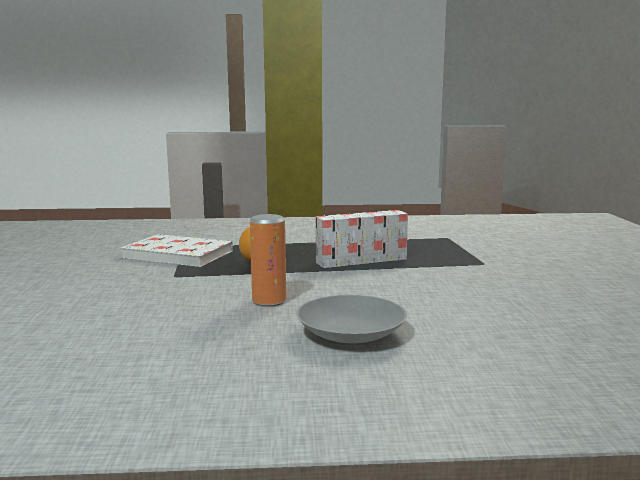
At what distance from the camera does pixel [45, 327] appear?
about 86.0 cm
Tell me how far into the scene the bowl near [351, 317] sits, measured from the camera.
about 87.8 cm
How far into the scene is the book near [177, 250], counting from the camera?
about 118.2 cm
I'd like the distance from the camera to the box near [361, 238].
about 114.7 cm
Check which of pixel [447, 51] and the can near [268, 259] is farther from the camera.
pixel [447, 51]
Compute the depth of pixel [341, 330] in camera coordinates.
about 83.5 cm
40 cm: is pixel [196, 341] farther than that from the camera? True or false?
true
